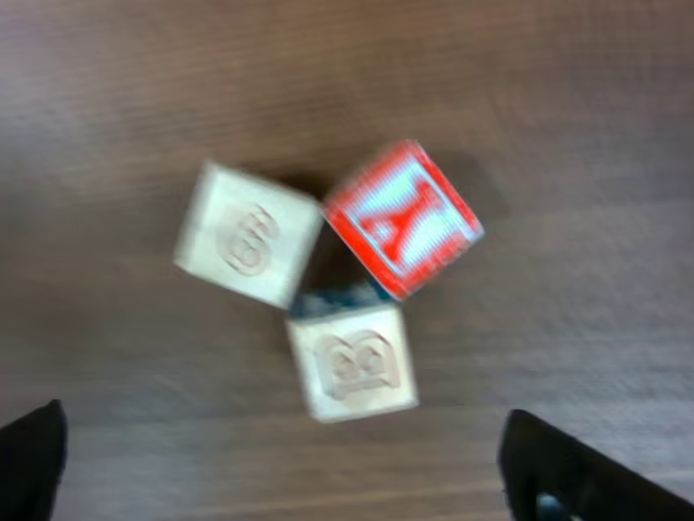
**Question:** From where this photo was taken, how far away is the pale wooden cube located at (347,335)? Say it as you would aloud.
**Answer:** Thirteen centimetres.

**Question:** Compared with the jaws, is the pale wooden cube located at (347,335) on the left or the right?
**Answer:** Right.

